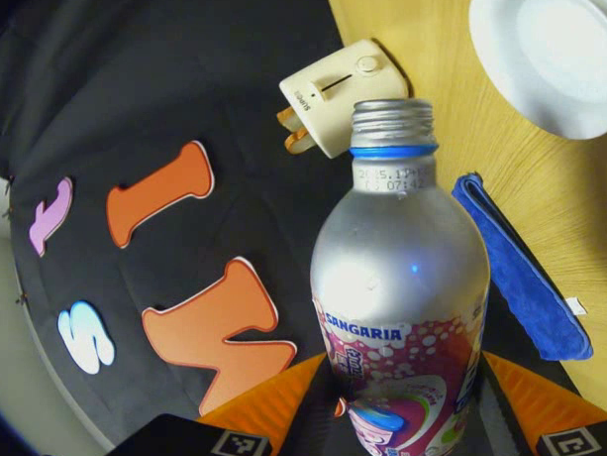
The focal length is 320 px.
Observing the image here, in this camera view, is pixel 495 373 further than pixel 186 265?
No

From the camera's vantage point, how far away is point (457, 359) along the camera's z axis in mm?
89

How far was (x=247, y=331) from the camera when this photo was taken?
535 mm

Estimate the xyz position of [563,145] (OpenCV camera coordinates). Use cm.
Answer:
(17.8, -7.0, 16.0)

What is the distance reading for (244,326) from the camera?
0.538 metres

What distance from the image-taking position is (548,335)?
334mm

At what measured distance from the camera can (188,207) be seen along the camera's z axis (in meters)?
0.605

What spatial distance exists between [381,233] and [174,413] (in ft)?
2.410

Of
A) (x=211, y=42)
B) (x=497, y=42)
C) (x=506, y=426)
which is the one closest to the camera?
(x=506, y=426)

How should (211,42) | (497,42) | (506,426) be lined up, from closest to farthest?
1. (506,426)
2. (497,42)
3. (211,42)

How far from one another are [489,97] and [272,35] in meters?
0.485

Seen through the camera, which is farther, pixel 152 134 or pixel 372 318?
pixel 152 134

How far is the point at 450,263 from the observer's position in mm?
82

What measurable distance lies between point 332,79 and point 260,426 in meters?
0.400

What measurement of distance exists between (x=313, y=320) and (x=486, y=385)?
43.3cm

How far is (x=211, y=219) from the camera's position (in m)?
0.604

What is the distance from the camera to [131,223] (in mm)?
614

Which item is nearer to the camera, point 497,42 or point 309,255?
point 497,42

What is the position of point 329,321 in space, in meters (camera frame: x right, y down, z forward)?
(0.007, 0.035, 0.101)

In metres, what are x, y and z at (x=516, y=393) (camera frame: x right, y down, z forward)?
(0.071, 0.070, 0.080)

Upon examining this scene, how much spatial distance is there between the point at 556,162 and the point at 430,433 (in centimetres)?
22.8

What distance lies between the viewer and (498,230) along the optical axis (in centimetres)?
34.2

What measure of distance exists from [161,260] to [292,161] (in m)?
0.357
